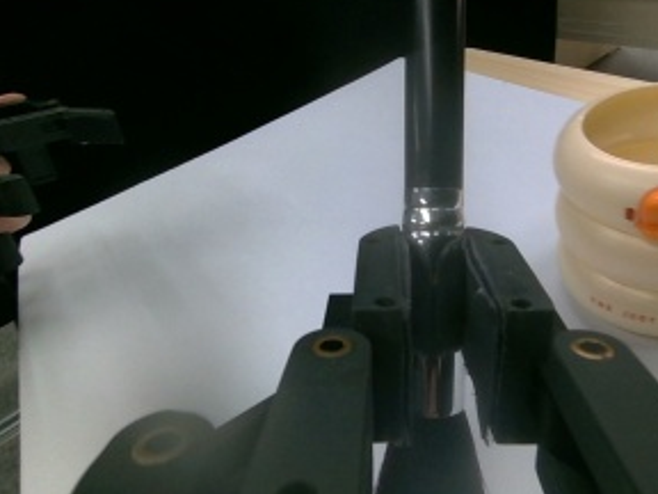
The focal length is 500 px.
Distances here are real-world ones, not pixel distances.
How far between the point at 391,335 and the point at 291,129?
526mm

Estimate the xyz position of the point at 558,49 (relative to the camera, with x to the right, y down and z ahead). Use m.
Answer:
(0.855, -0.738, 1.744)

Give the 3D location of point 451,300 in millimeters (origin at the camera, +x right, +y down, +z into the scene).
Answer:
(21, 9, 85)

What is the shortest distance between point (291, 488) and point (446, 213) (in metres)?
0.051

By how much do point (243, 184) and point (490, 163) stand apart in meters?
0.239

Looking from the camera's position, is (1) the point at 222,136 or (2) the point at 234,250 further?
(1) the point at 222,136

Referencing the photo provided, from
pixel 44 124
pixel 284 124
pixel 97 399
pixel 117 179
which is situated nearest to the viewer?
pixel 97 399

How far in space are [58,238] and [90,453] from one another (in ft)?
0.971

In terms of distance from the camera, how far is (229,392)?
0.983 feet

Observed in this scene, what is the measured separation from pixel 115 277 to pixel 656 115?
0.411 metres

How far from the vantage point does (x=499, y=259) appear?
0.080m

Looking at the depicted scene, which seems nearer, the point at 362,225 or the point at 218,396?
the point at 218,396

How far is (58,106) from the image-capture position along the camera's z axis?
37.9 cm

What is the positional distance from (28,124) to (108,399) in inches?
7.47

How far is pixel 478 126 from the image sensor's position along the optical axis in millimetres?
453

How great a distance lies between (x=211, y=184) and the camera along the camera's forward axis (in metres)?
0.521

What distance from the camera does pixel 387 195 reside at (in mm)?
408

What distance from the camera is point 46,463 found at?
0.305m

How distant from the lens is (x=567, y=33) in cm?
157.3

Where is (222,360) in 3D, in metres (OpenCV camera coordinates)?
(-0.065, 0.071, 0.321)

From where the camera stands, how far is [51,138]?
36.6 cm

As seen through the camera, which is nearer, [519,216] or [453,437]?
[453,437]

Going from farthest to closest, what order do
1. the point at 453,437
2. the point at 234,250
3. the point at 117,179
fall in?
1. the point at 117,179
2. the point at 234,250
3. the point at 453,437
